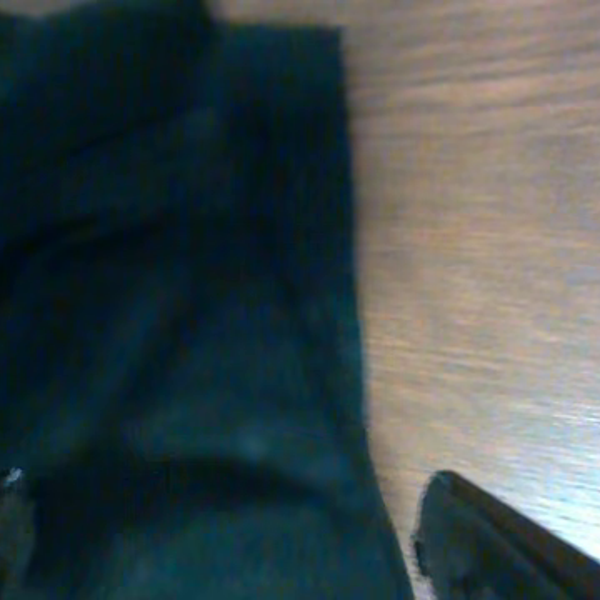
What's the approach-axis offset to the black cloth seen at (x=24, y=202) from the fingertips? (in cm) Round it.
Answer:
About 13 centimeters
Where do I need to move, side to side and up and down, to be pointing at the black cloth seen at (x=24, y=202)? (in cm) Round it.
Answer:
Left by 8 centimeters and up by 2 centimeters
